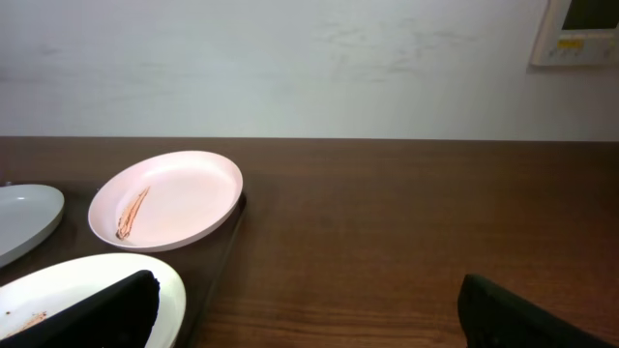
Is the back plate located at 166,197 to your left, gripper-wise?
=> Yes.
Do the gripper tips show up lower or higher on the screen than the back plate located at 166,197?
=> Lower.
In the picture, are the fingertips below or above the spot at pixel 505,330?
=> Above.
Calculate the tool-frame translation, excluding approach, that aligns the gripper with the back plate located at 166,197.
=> Left by 19.3 centimetres, then down by 13.7 centimetres.
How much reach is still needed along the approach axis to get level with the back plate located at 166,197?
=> 30.1 centimetres.
